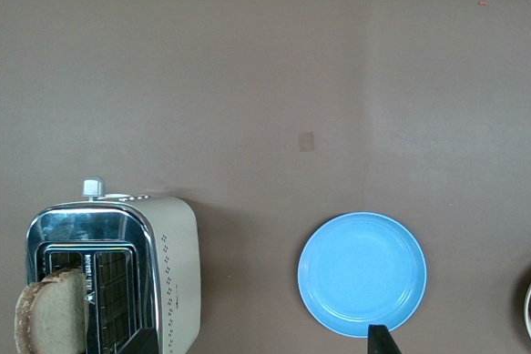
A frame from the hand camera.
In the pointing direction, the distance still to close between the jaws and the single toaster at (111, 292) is 0.27 m.
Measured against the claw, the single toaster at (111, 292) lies left.
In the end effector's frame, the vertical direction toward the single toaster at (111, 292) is down.
